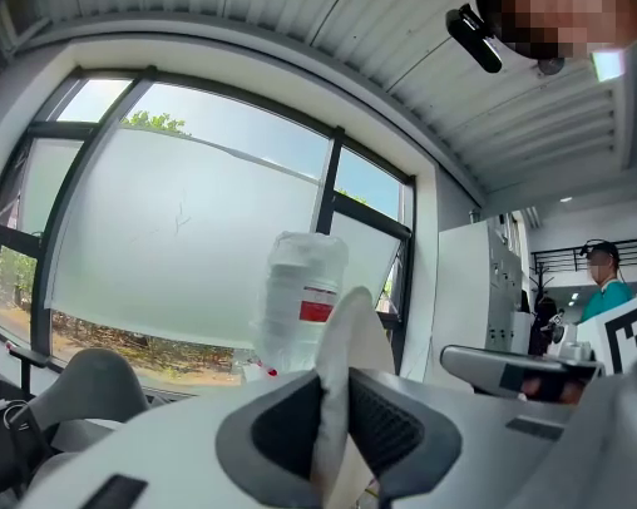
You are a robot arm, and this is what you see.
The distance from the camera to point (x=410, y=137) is one hundred forty-four centimetres.
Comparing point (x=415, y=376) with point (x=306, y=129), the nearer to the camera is point (x=415, y=376).
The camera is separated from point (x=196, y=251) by ninety-eight centimetres.
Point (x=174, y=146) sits ninety-nine centimetres from the camera.
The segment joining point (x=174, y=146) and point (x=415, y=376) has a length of two hundred thirty-one centimetres.
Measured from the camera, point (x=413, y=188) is one hundred seventy-one centimetres away.
